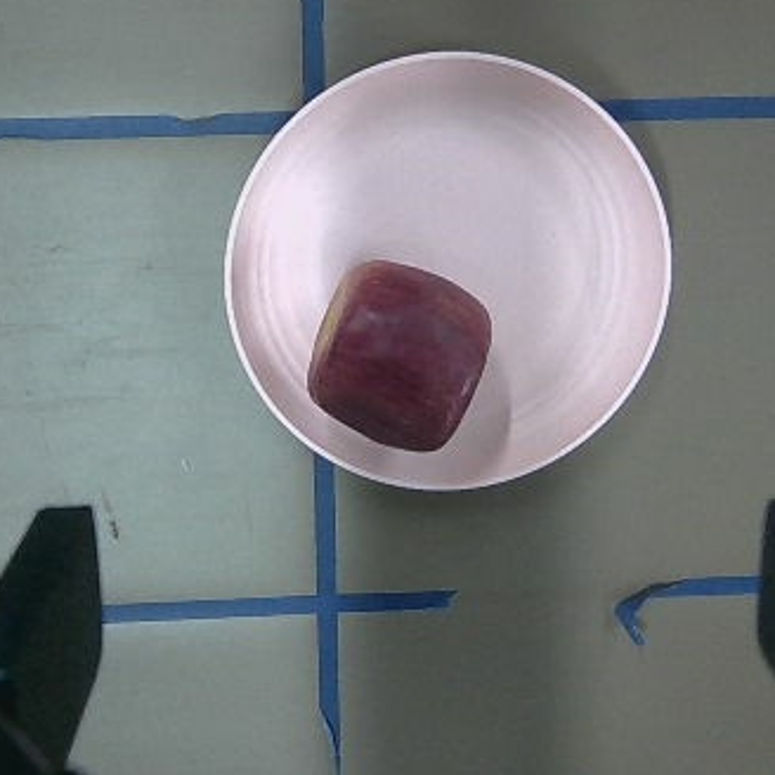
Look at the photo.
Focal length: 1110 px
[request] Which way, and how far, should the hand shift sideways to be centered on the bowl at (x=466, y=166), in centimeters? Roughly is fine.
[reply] Right by 3 centimeters
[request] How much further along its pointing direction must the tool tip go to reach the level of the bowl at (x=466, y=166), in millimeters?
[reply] 351 millimeters
